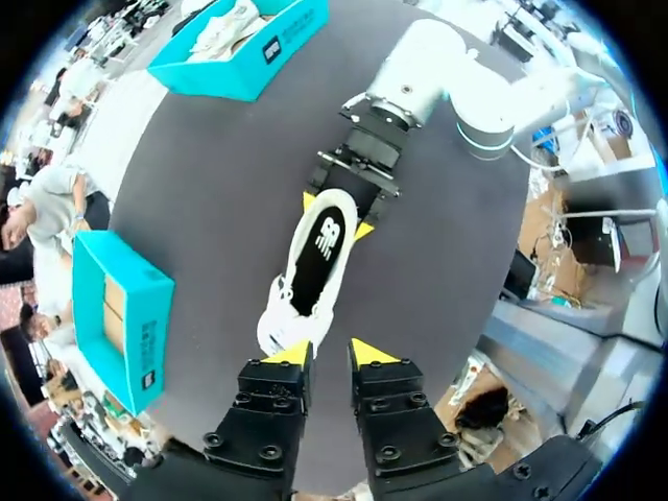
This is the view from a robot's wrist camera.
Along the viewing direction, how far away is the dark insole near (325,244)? Looks like 32.8 cm.
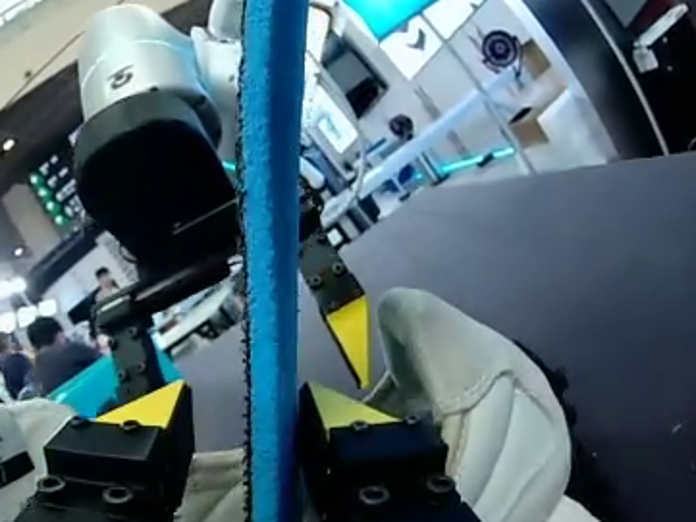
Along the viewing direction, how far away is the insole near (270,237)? Looks like 7.9 cm.
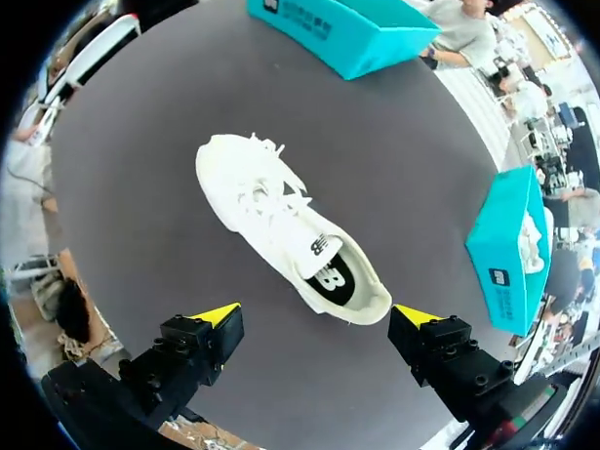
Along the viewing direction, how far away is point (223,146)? Looks like 21.6 cm.
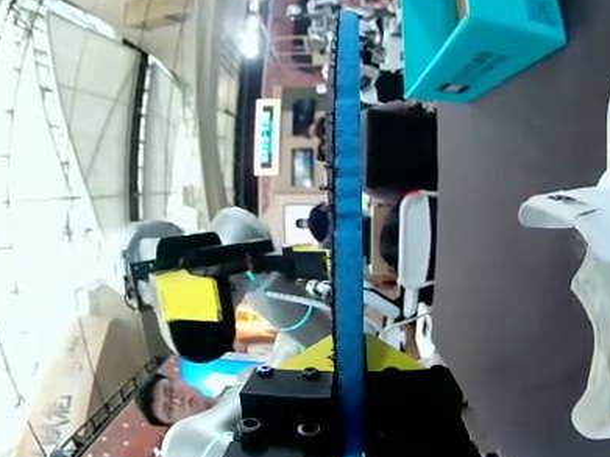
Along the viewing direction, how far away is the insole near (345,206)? Looks like 8.4 cm.
